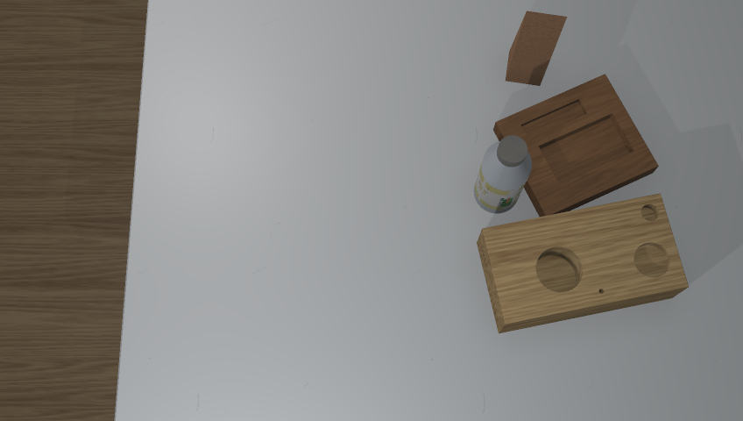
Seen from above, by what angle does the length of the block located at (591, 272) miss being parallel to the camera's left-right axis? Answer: Around 11 deg.
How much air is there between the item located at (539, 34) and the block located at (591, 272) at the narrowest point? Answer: Around 17.4 centimeters.
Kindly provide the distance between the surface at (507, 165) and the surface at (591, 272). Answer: Around 15.3 centimeters.
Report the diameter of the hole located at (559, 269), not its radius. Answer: Around 5.0 centimeters.
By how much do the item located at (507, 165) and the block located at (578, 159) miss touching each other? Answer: Around 0.5 centimeters.
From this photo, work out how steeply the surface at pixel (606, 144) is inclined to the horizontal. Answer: Around 0 deg.
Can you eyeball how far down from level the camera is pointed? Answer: Around 73 deg.
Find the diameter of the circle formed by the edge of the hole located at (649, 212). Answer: Around 1.9 centimeters.
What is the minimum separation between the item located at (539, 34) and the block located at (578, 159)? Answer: Around 2.7 centimeters.
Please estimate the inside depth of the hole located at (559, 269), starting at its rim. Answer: Around 3.9 centimeters.
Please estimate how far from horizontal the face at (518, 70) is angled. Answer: Around 90 deg.
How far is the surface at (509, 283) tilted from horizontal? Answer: Around 0 deg.
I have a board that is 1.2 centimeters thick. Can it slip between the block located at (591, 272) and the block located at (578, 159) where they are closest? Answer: No.
